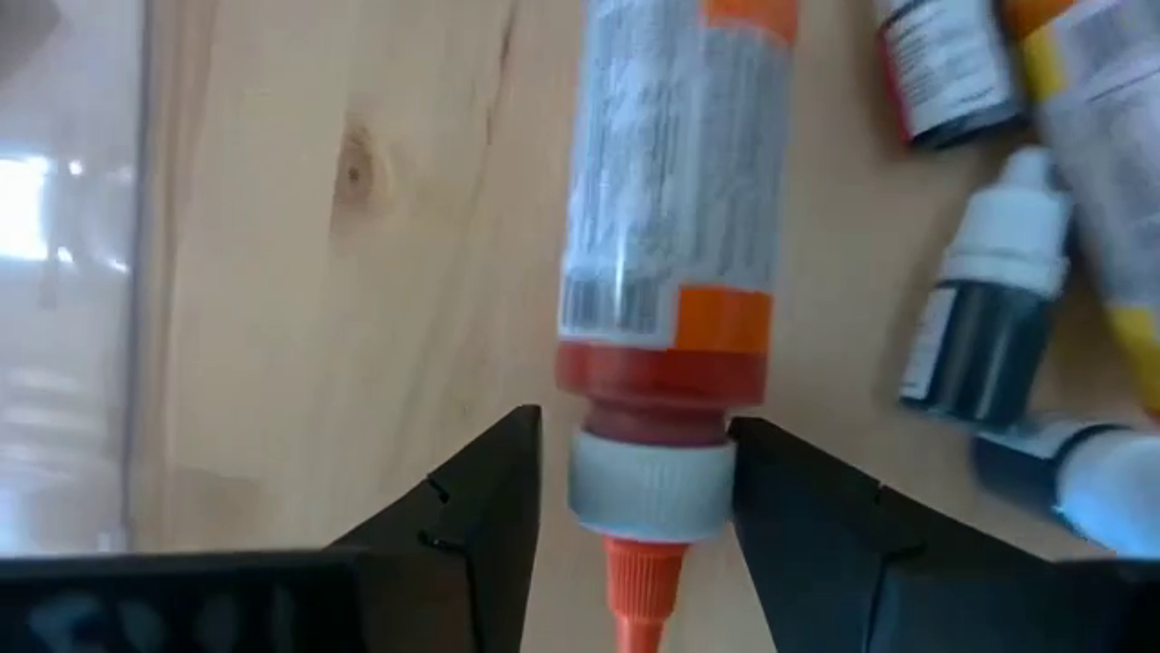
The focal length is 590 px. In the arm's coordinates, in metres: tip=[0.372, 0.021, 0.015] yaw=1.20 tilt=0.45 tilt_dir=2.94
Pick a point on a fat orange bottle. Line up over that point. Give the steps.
Fat orange bottle: pixel (682, 116)
Where the gripper would land: (639, 434)
Gap right in the image ≈ 0.007 m
Gap up in the image ≈ 0.048 m
Image right, in the arm's axes = (cos(yaw), sin(yaw)) = (cos(1.20), sin(1.20)) = (0.362, 0.932)
Image up, in the arm's axes = (-sin(yaw), cos(yaw)) = (-0.932, 0.362)
Move = gap right × image right + gap up × image up = 0.007 × (0.362, 0.932) + 0.048 × (-0.932, 0.362) = (-0.042, 0.024) m
Goal = tip + move = (0.372, 0.021) + (-0.042, 0.024) = (0.330, 0.045) m
Distance to move = √((-0.042)² + 0.024²) = 0.048 m
Lined up already (within 0.02 m)? 0.048 ≥ 0.02, so no
